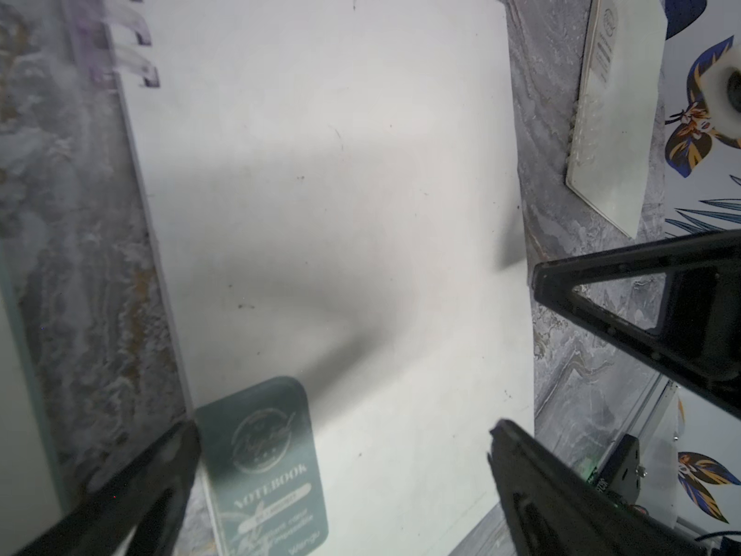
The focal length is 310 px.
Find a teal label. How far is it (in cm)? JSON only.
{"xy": [255, 427], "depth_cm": 10.8}
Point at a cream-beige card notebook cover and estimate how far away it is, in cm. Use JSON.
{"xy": [607, 172], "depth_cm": 25.3}
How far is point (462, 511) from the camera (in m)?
0.176
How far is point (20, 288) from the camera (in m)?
0.073
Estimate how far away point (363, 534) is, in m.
0.137
